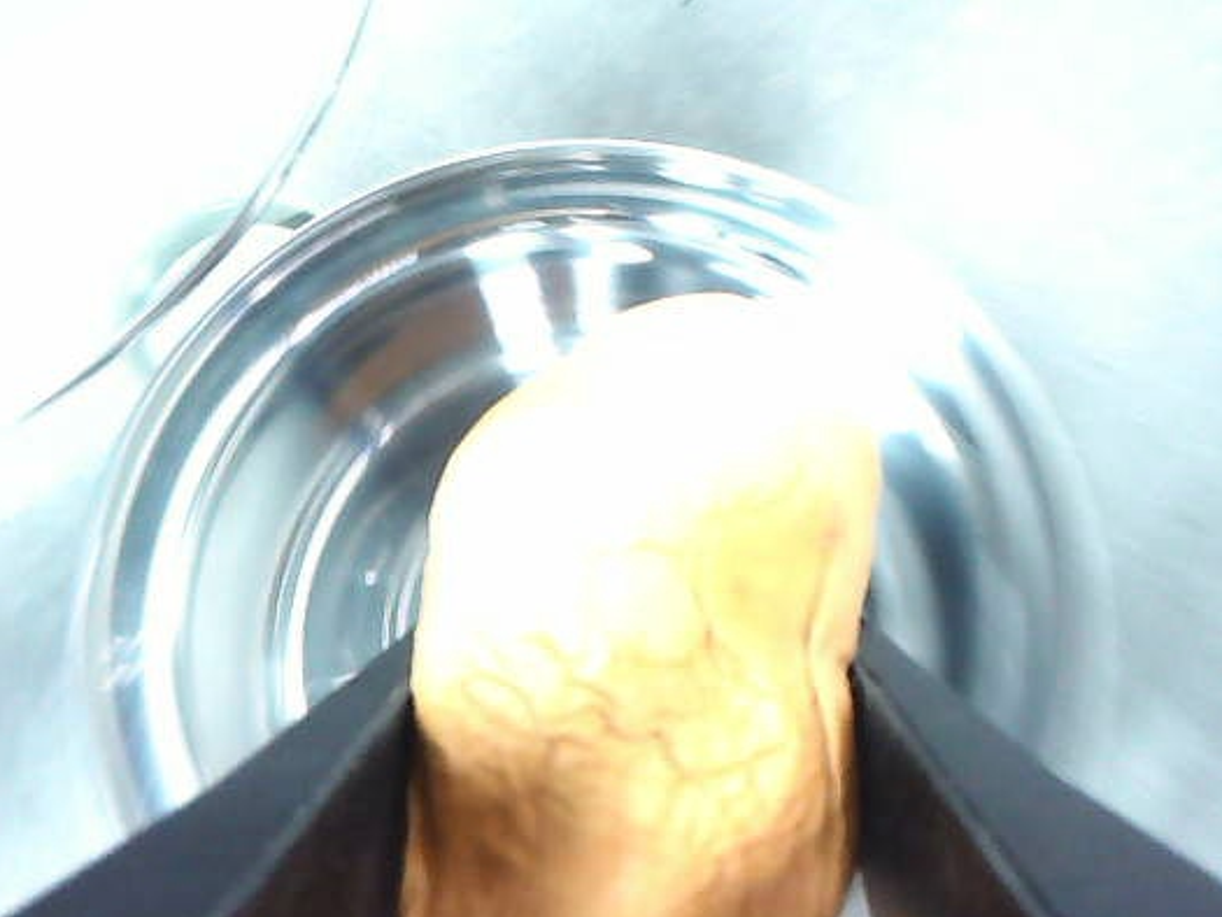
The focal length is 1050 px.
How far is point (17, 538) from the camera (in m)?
0.40
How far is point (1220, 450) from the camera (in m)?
0.41
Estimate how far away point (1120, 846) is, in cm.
7.8
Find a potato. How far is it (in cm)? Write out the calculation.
Location: (652, 517)
Edges: (419, 619), (853, 650)
Apparent size = √((853 − 419)² + (650 − 619)²) = 435 px
Actual size ≈ 4.4 cm
Distance from the camera = focal length × actual size / apparent size = 1050 × 4.4 / 435 = 10.6 cm
